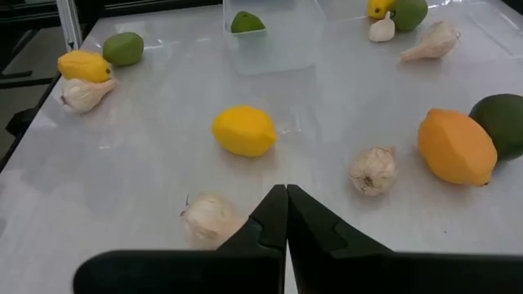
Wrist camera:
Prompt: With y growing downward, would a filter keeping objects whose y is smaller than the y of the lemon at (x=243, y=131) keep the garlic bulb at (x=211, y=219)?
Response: No

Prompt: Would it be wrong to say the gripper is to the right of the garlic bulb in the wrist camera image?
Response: No

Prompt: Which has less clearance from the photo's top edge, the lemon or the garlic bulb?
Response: The lemon

